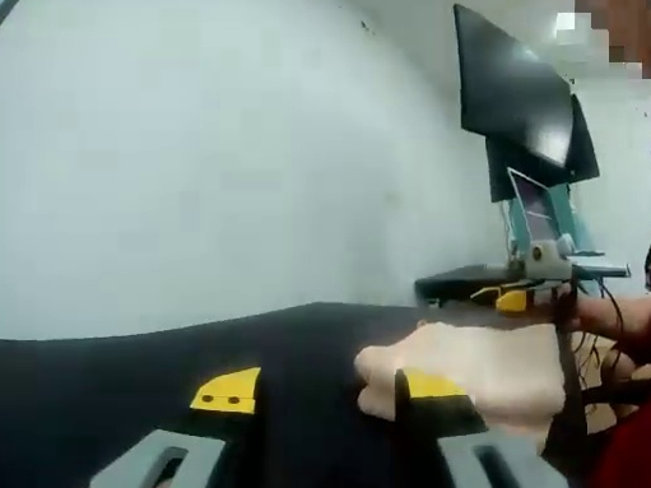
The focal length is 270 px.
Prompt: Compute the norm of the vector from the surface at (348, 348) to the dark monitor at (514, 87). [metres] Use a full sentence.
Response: From the surface at (348, 348) to the dark monitor at (514, 87) it is 0.725 m.

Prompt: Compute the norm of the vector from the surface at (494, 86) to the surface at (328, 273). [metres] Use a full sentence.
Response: From the surface at (494, 86) to the surface at (328, 273) it is 0.749 m.

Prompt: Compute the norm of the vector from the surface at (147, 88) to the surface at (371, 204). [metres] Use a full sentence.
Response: From the surface at (147, 88) to the surface at (371, 204) it is 0.896 m.

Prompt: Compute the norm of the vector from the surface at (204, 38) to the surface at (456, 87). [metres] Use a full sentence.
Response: From the surface at (204, 38) to the surface at (456, 87) it is 2.148 m.

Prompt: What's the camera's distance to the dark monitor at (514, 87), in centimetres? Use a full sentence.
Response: Relative to the camera, the dark monitor at (514, 87) sits at a depth of 48.0 cm.

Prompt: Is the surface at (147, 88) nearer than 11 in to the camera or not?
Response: no

